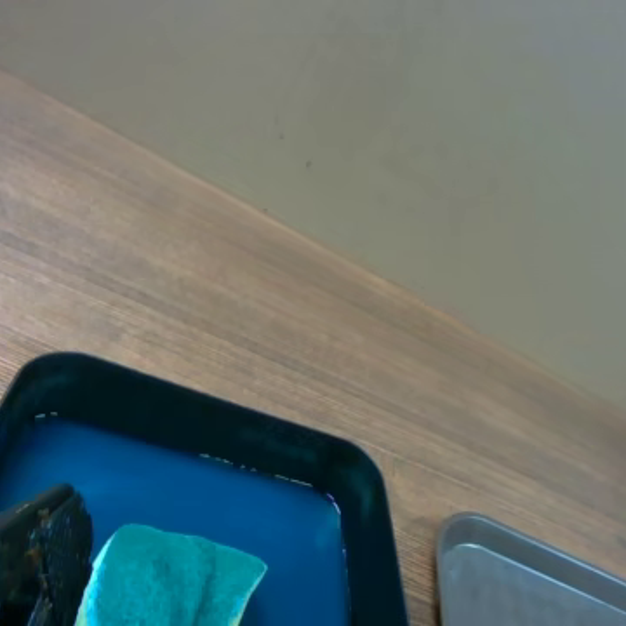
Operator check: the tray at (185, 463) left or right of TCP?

Should be left.

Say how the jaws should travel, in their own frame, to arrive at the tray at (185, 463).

The gripper should go 0.096 meters left, 0.126 meters down and 0.158 meters forward.

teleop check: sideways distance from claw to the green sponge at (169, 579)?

About 0.076 meters left, I think.

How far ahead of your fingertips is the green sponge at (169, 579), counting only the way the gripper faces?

0.077 meters ahead.

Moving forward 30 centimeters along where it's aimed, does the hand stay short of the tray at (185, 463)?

no

